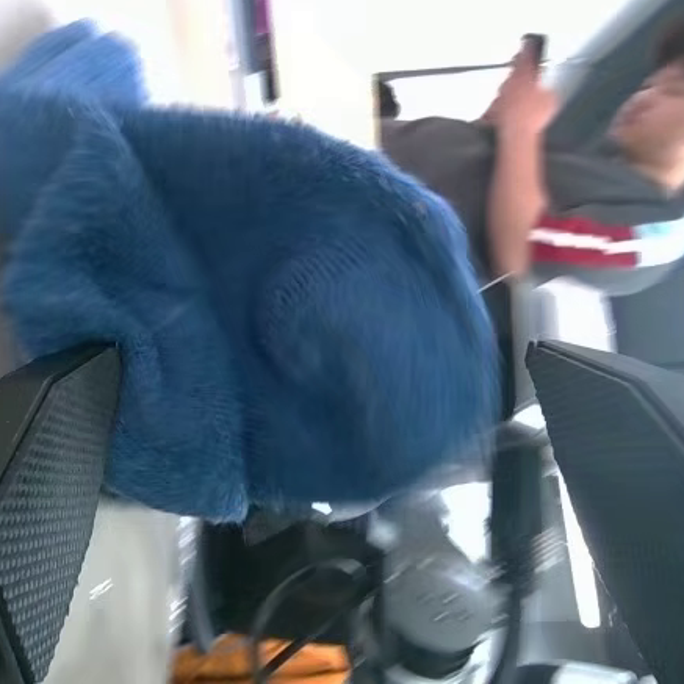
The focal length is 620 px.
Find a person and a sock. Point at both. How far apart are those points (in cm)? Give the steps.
Person: pixel (619, 168), depth ≈ 94.5 cm
Sock: pixel (266, 340), depth ≈ 10.8 cm
Offset across the image ≈ 59.4 cm
Depth offset = 94.5 − 10.8 = 83.7 cm
Distance = √(offset across the image² + depth offset²) = √(59.4² + 83.7²) = 102.6 cm
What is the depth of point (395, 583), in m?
0.270
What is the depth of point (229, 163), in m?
0.104
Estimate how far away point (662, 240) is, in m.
0.894
